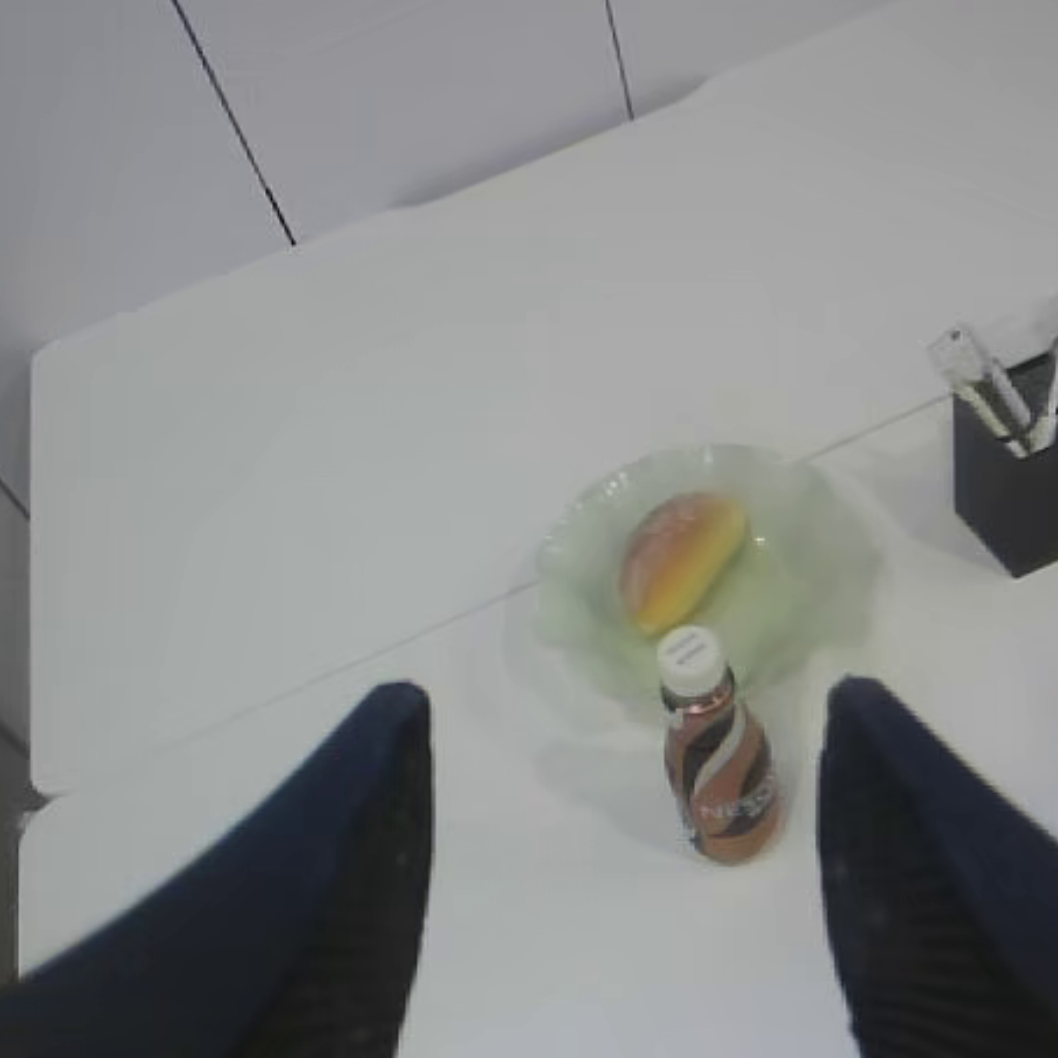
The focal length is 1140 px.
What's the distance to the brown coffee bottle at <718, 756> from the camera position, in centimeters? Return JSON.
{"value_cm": 56.9}
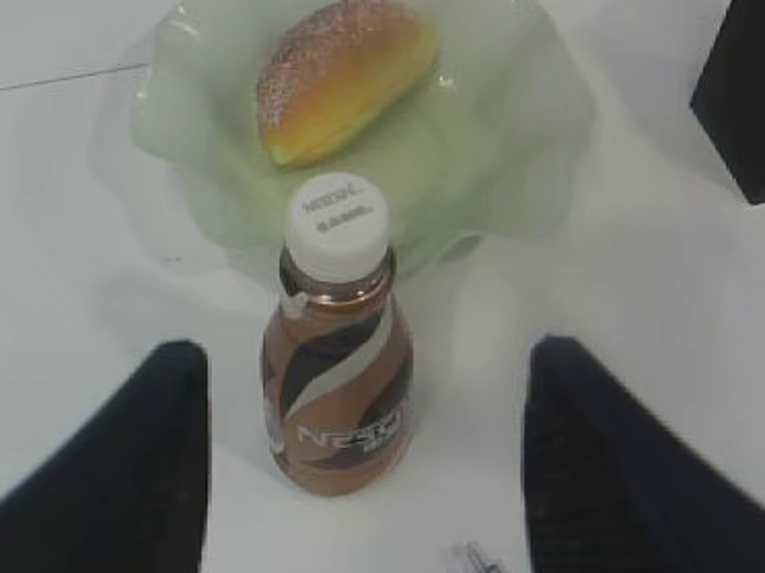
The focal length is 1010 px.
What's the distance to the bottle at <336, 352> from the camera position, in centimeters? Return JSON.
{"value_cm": 33.4}
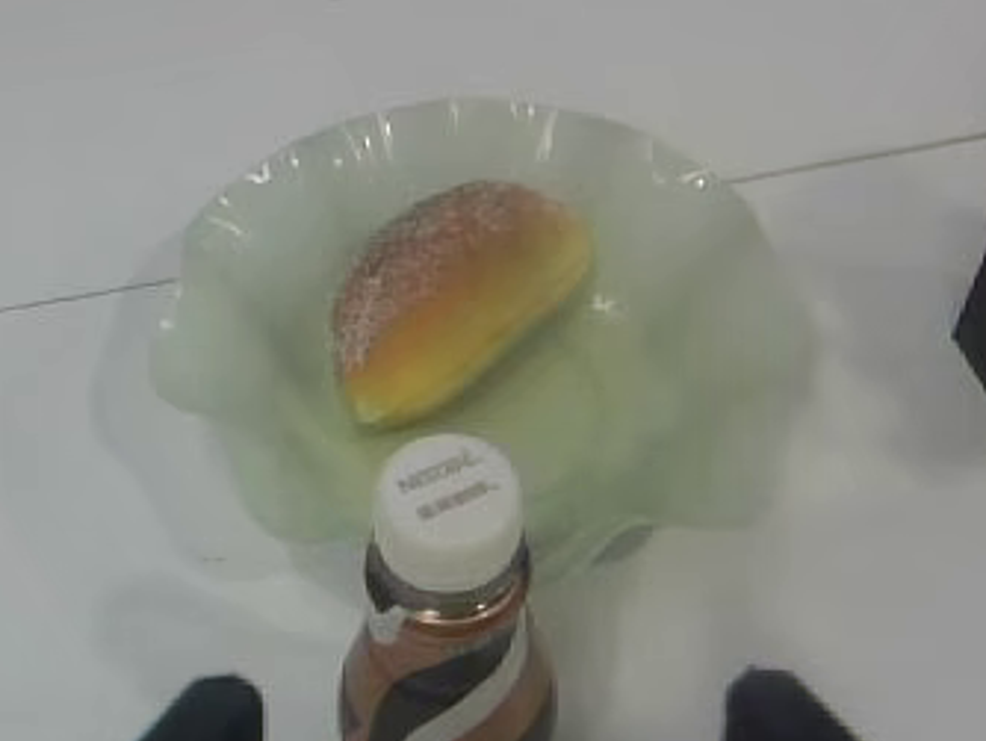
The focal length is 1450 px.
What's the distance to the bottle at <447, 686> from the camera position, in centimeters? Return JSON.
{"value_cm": 33.3}
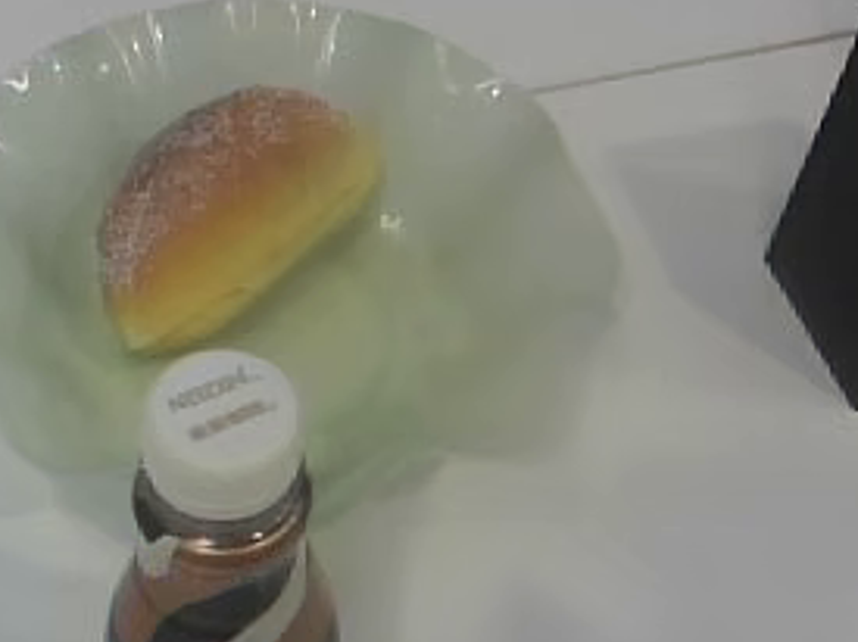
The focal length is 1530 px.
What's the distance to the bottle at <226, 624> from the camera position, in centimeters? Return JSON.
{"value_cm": 33.0}
